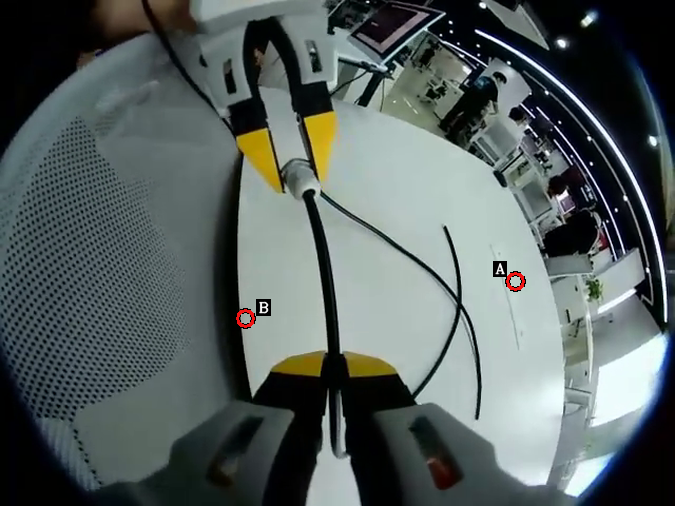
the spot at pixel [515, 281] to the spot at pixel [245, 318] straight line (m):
0.645
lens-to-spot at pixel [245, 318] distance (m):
0.213
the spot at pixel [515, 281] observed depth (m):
0.472
